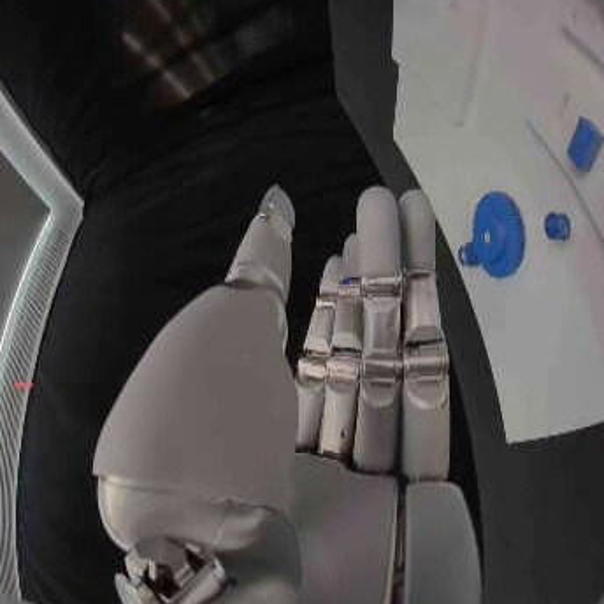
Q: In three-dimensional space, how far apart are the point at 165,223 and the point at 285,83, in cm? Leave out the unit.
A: 80.3
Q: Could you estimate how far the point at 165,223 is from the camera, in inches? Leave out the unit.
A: 38.6
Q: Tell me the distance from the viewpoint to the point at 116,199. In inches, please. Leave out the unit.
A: 46.9
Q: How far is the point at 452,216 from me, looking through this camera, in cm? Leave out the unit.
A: 25.9
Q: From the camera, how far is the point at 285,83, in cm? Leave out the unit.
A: 100.9
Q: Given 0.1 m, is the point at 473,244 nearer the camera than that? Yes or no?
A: no
